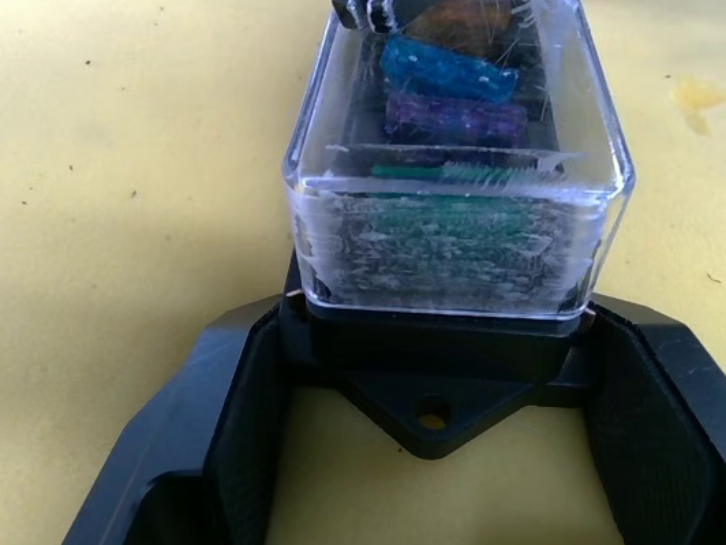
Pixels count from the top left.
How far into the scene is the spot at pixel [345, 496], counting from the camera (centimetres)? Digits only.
8.3
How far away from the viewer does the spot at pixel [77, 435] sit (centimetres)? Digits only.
8.6
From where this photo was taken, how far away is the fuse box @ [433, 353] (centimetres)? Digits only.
7.7
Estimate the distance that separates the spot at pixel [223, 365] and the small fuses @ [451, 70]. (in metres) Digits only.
0.051
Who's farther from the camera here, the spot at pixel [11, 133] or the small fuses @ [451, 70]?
spot at pixel [11, 133]
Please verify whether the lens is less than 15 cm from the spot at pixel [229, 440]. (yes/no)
Yes.
